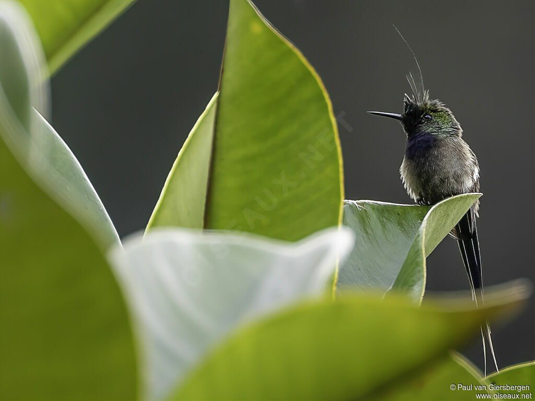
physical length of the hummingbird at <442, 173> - 11.3 centimeters
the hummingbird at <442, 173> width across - 2.4 centimeters
